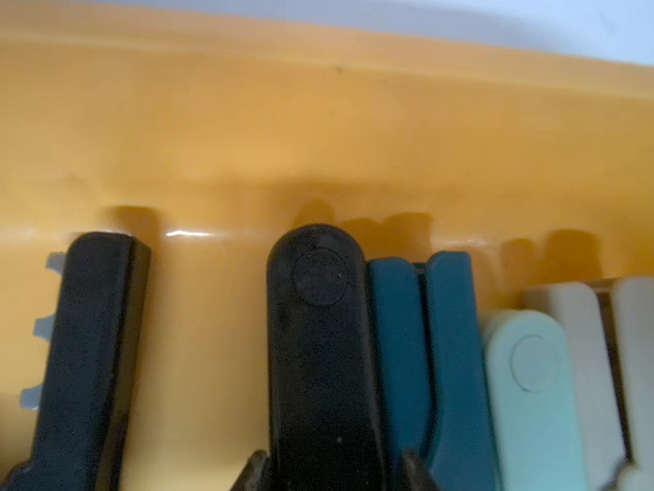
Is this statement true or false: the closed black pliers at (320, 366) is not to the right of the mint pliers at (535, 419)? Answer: true
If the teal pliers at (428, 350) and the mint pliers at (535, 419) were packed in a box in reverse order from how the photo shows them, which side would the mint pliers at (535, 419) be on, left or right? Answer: left
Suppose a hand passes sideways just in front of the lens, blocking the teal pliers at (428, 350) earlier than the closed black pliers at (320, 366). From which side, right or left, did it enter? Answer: right
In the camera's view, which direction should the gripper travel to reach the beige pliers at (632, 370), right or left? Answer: right
